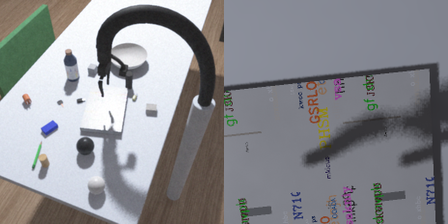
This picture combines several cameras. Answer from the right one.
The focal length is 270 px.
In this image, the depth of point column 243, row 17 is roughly 0.211 m.
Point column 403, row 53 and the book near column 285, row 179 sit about 0.142 m from each other.
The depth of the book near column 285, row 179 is 0.202 m.
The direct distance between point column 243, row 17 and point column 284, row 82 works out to 0.061 m.
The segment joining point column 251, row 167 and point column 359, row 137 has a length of 0.087 m.
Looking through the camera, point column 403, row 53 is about 0.235 m away.
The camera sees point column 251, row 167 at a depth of 0.197 m.
